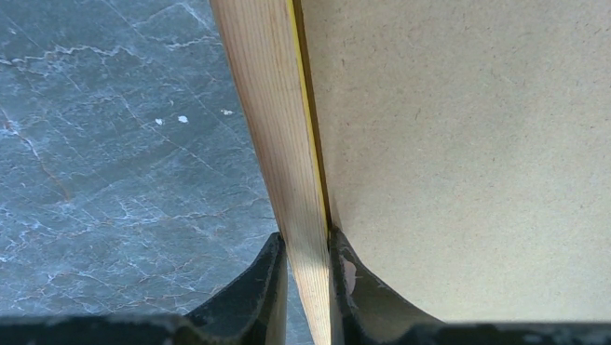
What distance is the pale wood strip located at column 272, row 103 from the camera at? Answer in a sentence.
Answer: That's 10.4cm.
Find a panel. Give the pixel, then the depth in cm.
Answer: column 509, row 133, 12.2cm
